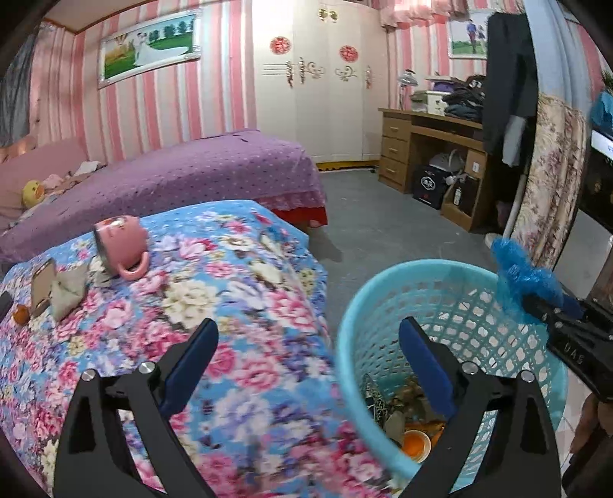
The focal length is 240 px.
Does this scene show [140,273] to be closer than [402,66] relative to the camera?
Yes

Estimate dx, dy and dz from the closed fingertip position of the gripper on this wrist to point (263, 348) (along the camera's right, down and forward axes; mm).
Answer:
(-34, 41, 40)

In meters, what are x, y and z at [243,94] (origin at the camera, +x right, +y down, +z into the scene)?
(-0.761, -1.870, 2.283)

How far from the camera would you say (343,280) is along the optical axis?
100.1cm

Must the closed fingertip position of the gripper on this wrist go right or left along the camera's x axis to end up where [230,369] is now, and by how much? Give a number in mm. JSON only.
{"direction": "left", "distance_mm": 57}

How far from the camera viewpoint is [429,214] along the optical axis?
1.58 m

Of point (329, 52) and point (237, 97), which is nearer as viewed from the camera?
point (329, 52)

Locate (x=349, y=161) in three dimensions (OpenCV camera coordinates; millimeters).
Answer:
(489, -1044, 2554)

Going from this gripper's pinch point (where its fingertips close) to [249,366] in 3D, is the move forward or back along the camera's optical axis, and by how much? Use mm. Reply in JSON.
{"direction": "forward", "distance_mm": 26}

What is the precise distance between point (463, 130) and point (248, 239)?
1.70 metres

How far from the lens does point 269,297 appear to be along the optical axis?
0.717 feet

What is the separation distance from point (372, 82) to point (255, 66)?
1.33 metres

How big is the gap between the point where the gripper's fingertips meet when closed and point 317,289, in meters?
0.24

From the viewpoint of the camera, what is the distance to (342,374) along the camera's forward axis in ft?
0.48

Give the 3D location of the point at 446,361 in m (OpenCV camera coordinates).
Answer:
(0.051, 0.040, 0.068)

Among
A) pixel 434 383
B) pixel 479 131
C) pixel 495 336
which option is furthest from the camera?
pixel 479 131

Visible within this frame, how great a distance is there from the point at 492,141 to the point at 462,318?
1.26m

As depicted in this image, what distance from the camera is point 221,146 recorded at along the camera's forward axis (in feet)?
4.02

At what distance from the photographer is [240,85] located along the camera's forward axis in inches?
86.87

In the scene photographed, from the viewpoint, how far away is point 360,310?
0.20m

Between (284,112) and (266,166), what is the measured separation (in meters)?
1.52

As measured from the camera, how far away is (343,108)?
2210 millimetres

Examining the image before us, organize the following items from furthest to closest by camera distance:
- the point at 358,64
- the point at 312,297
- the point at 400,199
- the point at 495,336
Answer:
the point at 358,64, the point at 400,199, the point at 312,297, the point at 495,336

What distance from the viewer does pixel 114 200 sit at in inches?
28.62

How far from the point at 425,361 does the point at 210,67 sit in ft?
10.18

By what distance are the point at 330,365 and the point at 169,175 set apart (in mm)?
968

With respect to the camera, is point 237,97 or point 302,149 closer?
point 302,149
